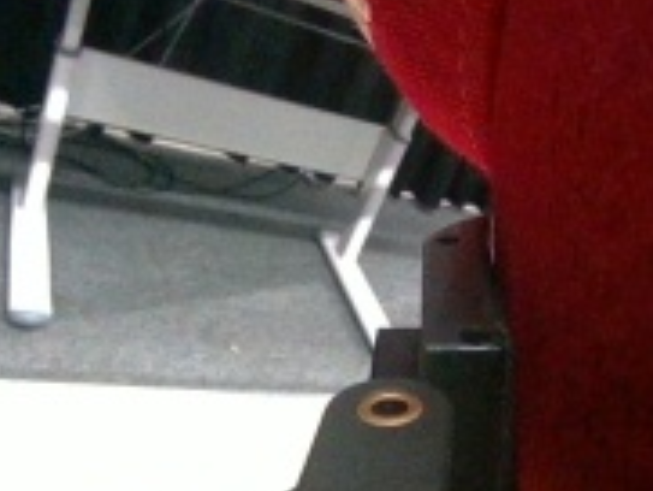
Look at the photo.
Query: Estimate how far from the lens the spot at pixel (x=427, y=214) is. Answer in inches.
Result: about 95.7 in
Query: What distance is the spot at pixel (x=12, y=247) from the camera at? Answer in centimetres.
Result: about 159.2 cm
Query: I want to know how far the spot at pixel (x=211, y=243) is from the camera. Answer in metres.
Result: about 1.866 m
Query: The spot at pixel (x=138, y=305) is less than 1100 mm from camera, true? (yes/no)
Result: no
